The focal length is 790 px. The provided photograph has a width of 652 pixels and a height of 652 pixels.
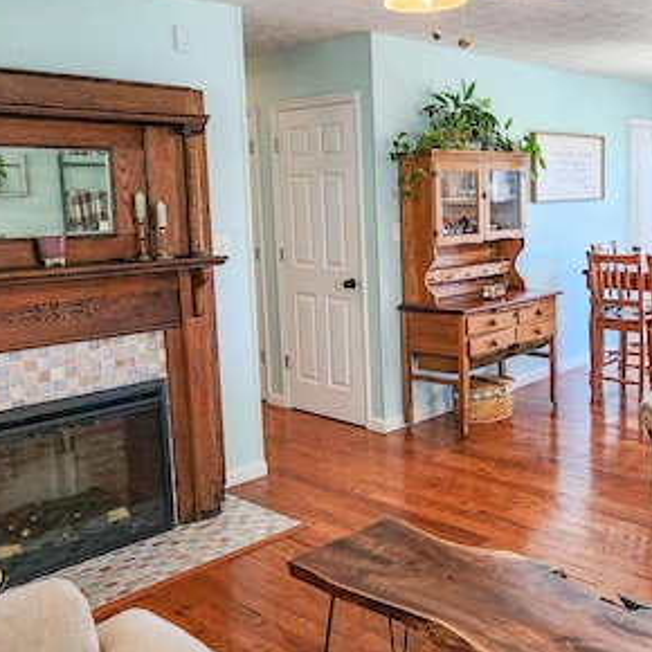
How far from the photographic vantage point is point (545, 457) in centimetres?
422

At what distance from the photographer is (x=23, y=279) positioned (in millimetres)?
3192

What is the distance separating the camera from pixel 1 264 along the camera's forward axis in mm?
3283

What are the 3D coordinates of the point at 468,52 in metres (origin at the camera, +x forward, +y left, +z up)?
(5.06, -0.96, 1.82)

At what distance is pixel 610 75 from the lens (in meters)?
6.27

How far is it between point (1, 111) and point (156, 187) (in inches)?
26.1

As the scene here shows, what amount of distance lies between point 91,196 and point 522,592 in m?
2.39

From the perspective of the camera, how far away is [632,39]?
180 inches

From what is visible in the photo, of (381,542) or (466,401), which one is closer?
(381,542)

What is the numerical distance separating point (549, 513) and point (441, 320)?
1.49 m

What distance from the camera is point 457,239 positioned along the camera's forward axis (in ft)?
15.8

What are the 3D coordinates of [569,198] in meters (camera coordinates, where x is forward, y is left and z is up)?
(6.07, -1.98, 1.03)

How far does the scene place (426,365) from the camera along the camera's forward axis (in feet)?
16.2

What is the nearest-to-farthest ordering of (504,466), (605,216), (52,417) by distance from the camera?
(52,417)
(504,466)
(605,216)

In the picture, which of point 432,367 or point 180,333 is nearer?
point 180,333

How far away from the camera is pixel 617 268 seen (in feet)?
17.1

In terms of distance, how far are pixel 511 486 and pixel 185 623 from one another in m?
1.70

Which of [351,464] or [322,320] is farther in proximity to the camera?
[322,320]

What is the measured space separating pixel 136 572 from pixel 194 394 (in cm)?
78

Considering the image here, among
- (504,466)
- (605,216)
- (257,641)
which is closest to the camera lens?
(257,641)

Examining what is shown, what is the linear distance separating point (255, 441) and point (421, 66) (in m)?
2.47

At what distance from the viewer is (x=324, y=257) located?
5118 mm

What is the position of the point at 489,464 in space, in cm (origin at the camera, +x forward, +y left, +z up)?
(420, -90, -75)
